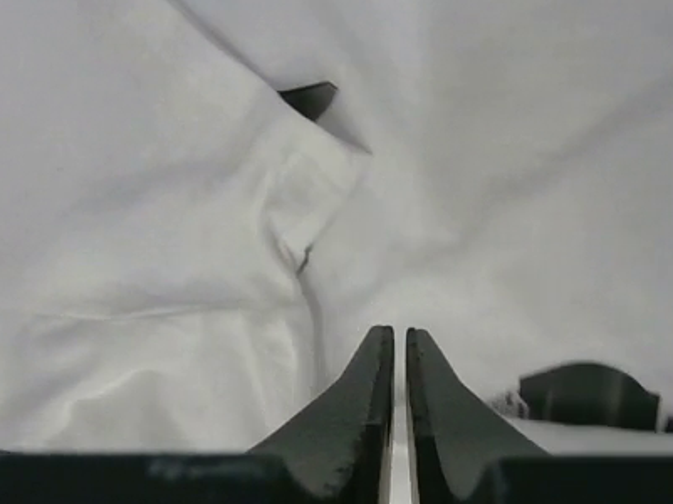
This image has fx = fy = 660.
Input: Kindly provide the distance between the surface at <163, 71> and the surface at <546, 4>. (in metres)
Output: 0.153
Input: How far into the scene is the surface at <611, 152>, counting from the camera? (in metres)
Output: 0.216
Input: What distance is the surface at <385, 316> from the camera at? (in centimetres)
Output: 26.2
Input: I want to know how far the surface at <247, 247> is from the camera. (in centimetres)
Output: 27.8
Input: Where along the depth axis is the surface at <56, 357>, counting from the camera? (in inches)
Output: 13.2
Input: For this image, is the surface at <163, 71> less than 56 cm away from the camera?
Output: Yes
